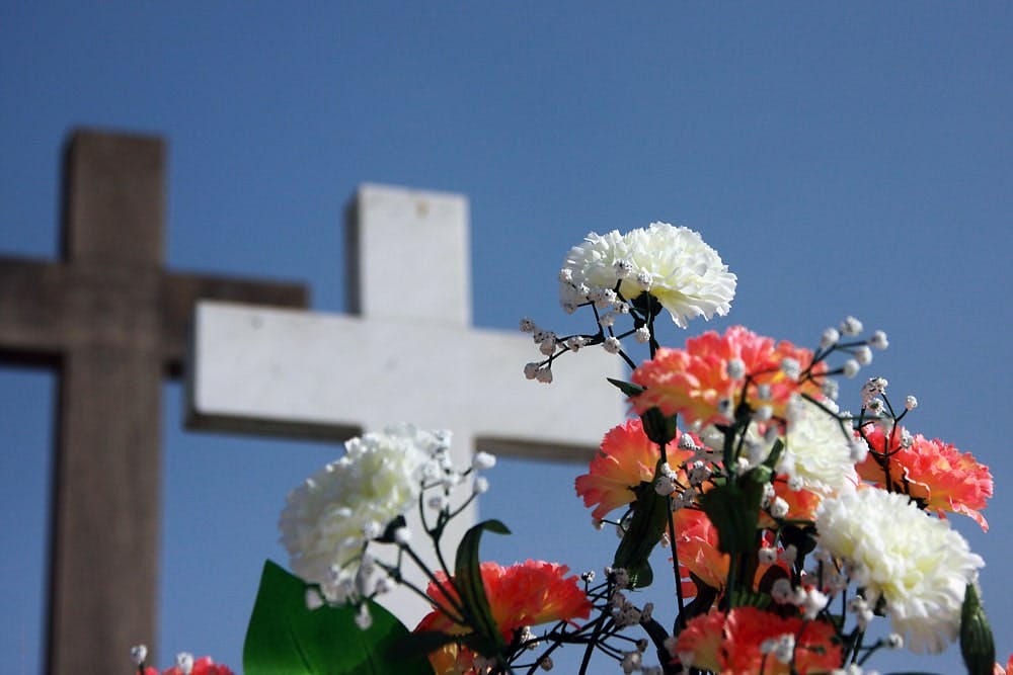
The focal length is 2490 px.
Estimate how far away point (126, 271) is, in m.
3.293
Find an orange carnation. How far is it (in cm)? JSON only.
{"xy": [713, 381], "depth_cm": 89.1}
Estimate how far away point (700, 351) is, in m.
0.904
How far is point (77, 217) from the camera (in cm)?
334.5
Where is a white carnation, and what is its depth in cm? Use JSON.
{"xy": [354, 502], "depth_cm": 88.4}
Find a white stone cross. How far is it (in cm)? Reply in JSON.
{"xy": [397, 355], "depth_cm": 307.7}
